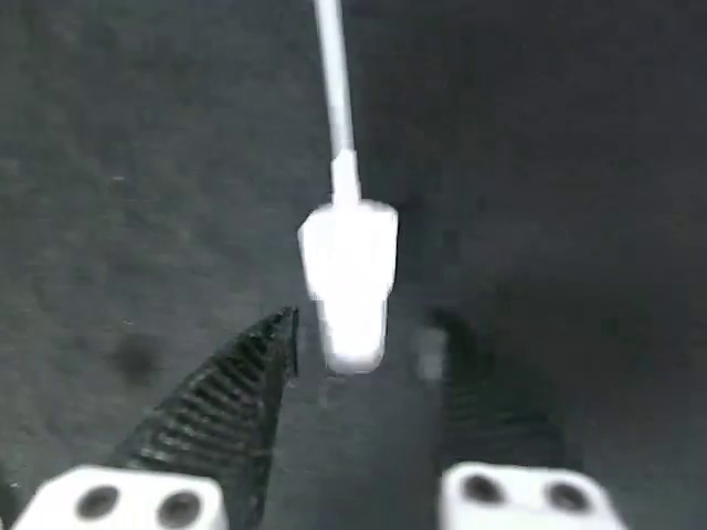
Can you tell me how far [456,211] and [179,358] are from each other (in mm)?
105

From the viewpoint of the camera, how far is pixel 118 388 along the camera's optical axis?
0.18 meters

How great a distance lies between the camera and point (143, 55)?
13.7cm

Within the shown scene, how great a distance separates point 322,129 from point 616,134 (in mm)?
82

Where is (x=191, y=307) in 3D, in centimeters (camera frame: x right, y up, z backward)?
(-5.1, -1.6, -16.5)

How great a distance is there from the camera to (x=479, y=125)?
14.1 cm

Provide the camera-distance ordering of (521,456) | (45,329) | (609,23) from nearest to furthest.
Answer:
1. (521,456)
2. (609,23)
3. (45,329)

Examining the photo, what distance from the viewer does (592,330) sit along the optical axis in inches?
6.36

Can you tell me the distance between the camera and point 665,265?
0.15m

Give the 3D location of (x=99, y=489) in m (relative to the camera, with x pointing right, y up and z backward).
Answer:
(-0.038, -0.035, -0.077)

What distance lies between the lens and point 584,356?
6.50 inches

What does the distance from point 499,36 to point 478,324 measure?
0.279 ft

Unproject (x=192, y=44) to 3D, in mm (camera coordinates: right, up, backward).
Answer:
(-42, 58, -136)

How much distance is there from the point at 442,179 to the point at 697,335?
97 millimetres

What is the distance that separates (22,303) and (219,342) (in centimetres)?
6.6

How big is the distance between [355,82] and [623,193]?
8.3cm

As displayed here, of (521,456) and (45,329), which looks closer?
(521,456)

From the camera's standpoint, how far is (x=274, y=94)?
0.459 feet

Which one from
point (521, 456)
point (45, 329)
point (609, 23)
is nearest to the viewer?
point (521, 456)

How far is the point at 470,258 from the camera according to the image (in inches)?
6.10

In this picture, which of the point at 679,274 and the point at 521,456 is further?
the point at 679,274

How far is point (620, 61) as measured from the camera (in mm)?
133

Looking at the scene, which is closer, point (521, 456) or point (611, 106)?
point (521, 456)
